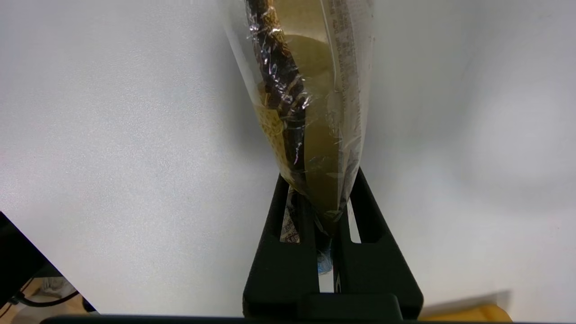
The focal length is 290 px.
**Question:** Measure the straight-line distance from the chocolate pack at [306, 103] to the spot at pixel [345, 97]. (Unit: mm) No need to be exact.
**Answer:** 10 millimetres

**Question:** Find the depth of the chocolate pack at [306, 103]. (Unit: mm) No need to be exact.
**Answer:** 75 millimetres

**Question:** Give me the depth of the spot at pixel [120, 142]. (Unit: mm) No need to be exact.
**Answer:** 129 millimetres

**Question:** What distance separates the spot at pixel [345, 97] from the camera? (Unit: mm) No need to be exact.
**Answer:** 76 millimetres

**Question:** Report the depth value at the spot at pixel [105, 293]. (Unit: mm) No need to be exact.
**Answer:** 177 millimetres

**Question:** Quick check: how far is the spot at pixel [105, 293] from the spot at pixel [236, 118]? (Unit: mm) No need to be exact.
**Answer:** 144 millimetres

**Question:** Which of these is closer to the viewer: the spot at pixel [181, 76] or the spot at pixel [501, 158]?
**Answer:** The spot at pixel [181, 76]

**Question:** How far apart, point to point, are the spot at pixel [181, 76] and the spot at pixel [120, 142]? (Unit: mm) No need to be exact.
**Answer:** 43 millimetres

